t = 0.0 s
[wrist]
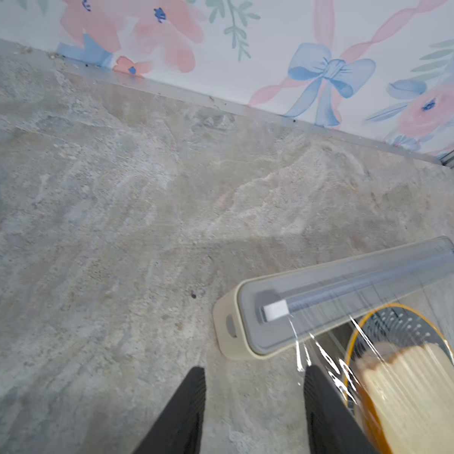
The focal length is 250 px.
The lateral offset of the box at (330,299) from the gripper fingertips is 65 mm to the right.
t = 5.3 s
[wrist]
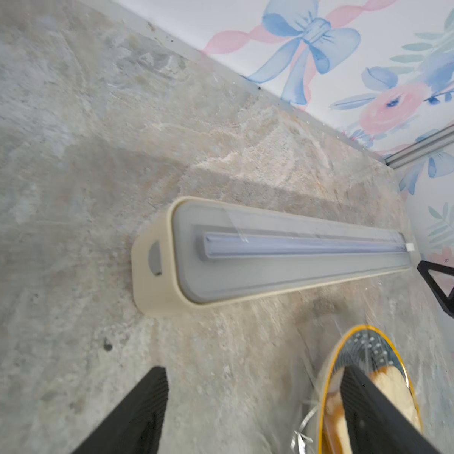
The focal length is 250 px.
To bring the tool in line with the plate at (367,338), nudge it right.
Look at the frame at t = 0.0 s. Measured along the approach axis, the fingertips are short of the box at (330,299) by 111 mm.
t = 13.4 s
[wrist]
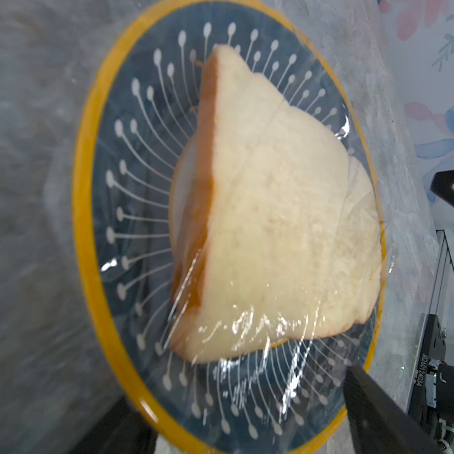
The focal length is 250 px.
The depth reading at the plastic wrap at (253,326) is 91 mm.
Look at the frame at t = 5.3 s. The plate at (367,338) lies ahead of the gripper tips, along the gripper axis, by 130 mm.
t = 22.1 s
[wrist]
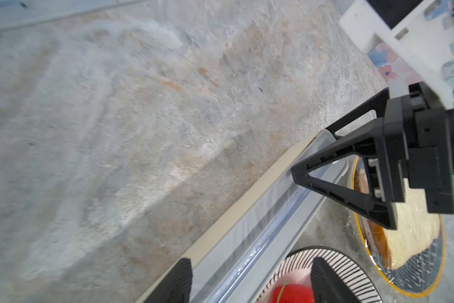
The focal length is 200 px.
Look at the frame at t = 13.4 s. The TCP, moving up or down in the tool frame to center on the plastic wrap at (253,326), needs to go 19 mm up.
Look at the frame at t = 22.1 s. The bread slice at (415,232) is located 291 mm from the end effector's fingertips.
